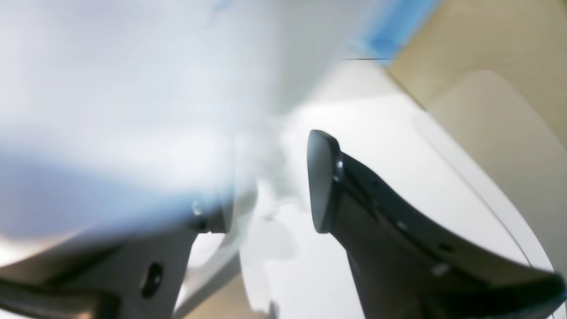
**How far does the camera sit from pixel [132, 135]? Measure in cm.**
About 19.1 cm

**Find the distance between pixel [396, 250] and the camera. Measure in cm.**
About 5.9 cm

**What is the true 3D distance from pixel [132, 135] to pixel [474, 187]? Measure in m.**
About 0.413 m

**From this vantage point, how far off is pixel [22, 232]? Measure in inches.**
About 5.4 in

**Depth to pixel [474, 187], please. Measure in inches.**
About 13.2 in

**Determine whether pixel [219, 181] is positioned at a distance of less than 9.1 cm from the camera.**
No

